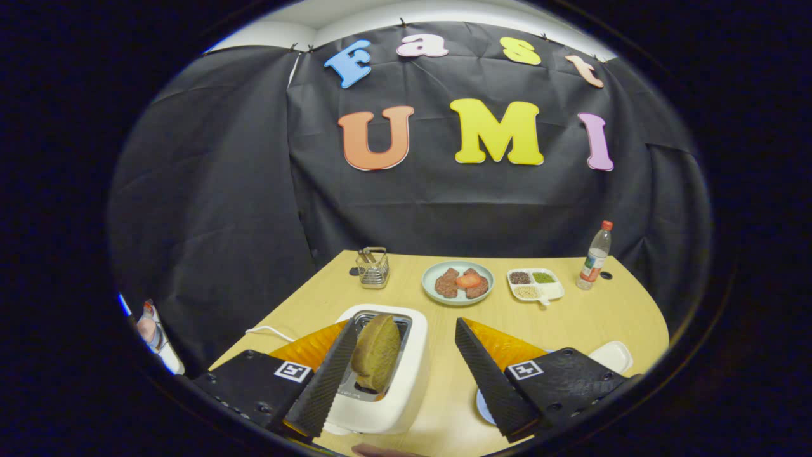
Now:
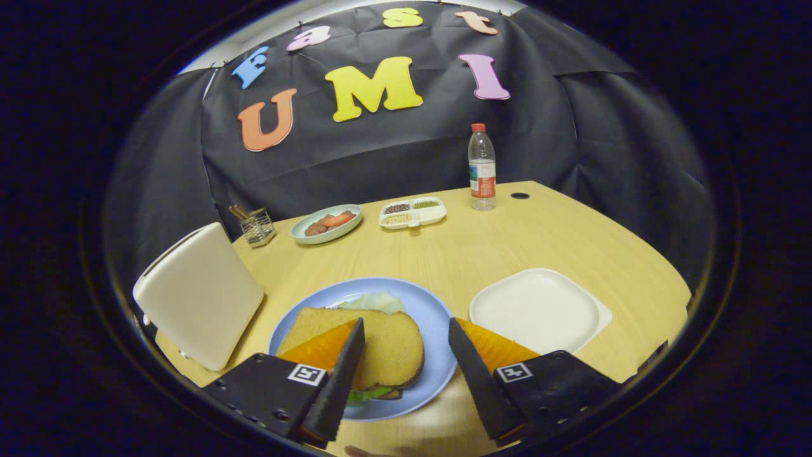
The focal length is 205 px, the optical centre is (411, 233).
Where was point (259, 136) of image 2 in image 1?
[366, 153]
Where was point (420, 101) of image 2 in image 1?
[541, 161]
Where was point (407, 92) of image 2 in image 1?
[532, 147]
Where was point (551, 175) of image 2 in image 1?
[621, 246]
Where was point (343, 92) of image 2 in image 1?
[469, 130]
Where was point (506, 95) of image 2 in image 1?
[611, 166]
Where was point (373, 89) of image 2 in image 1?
[501, 136]
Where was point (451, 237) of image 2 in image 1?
[567, 315]
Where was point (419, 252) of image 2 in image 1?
[549, 329]
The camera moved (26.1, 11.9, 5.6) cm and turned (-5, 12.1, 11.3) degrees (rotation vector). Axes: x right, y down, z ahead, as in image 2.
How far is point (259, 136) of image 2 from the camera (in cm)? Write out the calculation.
Match in image 1: (366, 153)
Lens distortion: too large to triangulate
Depth ≈ 60.6 cm
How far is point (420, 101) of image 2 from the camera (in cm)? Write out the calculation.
Match in image 1: (541, 161)
Lens distortion: too large to triangulate
Depth ≈ 63.3 cm
